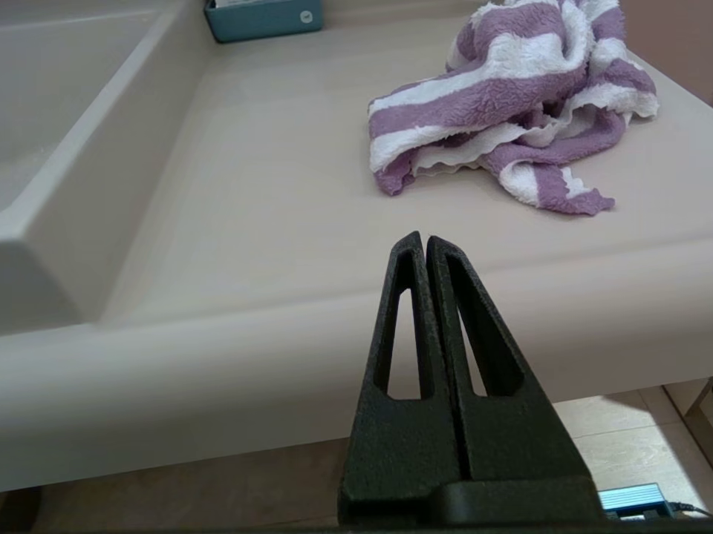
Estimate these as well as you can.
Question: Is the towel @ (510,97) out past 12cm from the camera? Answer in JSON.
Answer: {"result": true}

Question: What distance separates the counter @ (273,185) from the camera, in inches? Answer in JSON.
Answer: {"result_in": 11.5}

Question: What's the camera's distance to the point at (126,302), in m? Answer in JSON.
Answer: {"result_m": 0.243}

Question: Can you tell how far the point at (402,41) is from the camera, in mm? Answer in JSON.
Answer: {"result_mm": 420}

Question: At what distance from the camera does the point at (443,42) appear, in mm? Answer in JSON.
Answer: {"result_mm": 412}

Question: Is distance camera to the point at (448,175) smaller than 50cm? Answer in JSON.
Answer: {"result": true}

